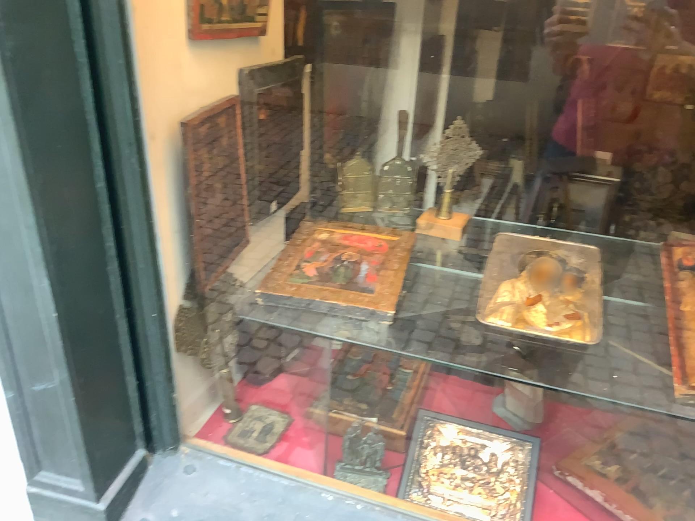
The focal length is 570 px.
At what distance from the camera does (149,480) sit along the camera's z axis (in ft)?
4.02

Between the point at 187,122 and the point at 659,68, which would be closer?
the point at 659,68

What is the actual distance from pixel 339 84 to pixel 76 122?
0.42 m

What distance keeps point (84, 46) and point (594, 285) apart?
850 mm

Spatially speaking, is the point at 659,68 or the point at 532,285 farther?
the point at 532,285

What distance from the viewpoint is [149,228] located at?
1082 millimetres

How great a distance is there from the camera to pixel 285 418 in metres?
1.42

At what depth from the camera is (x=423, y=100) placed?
31.8 inches

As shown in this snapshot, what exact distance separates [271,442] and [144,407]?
0.31m

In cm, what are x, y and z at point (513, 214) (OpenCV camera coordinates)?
(25, -7, 84)

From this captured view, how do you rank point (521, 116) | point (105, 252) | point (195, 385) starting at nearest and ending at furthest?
1. point (521, 116)
2. point (105, 252)
3. point (195, 385)

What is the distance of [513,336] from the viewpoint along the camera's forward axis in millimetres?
1045

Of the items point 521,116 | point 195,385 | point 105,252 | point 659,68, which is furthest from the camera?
point 195,385

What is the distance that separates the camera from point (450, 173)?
85 cm

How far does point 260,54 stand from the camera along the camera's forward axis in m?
1.36

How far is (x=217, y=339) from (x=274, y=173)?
61 cm

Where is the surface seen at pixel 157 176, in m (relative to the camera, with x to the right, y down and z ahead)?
(-0.35, -0.16, 1.08)

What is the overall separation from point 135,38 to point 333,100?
0.36m

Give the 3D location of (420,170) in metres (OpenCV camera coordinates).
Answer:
(0.12, -0.13, 0.86)

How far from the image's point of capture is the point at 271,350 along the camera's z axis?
1.41 meters

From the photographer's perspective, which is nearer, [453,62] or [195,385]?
[453,62]

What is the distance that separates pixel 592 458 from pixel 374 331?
592mm

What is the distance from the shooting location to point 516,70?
0.75 m
